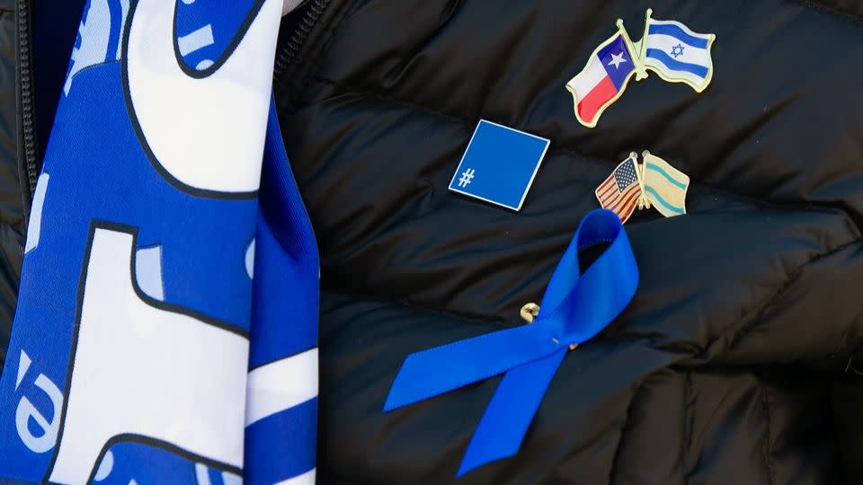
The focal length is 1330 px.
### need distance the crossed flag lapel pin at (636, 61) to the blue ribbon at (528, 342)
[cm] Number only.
6.3

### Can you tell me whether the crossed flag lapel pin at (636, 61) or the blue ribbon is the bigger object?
blue ribbon

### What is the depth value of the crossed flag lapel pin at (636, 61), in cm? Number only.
27.4

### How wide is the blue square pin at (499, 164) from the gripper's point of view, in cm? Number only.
1.9

